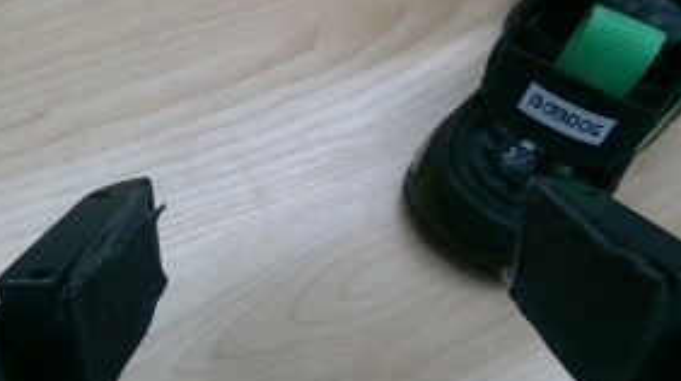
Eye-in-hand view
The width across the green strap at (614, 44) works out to 0.8 in.
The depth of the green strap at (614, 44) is 5.3 in.
